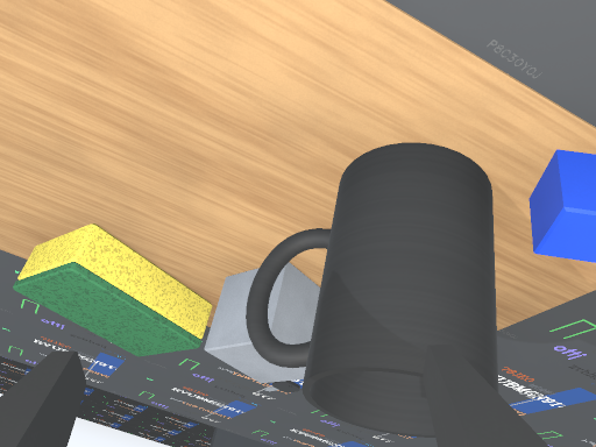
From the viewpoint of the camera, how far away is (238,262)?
1.134 feet

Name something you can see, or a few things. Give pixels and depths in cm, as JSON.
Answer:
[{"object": "sponge", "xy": [114, 292], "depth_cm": 33.6}, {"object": "mug", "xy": [391, 286], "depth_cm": 19.4}, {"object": "cube", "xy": [283, 319], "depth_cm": 31.4}, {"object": "key", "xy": [284, 387], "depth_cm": 51.7}]

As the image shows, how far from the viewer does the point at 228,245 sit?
0.331m

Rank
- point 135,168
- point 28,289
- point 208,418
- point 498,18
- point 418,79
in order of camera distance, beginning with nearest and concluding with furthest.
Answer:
point 498,18 → point 418,79 → point 135,168 → point 28,289 → point 208,418

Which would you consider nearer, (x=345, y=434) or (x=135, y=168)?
(x=135, y=168)

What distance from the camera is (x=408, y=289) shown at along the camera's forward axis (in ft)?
0.629

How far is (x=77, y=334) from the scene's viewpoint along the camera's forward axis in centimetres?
51.5

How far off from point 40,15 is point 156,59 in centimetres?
4.8

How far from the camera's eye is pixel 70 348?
1.813 feet

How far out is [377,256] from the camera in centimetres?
20.4

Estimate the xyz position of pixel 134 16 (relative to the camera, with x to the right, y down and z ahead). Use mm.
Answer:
(-63, -80, 208)

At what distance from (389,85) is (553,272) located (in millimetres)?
153

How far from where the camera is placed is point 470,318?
0.191 meters

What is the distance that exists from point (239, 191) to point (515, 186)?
0.135 meters

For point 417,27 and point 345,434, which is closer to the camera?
point 417,27

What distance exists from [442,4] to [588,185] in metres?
0.091

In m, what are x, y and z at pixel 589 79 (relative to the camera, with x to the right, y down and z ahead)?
(0.105, -0.052, 0.195)

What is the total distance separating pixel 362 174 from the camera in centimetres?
23.7
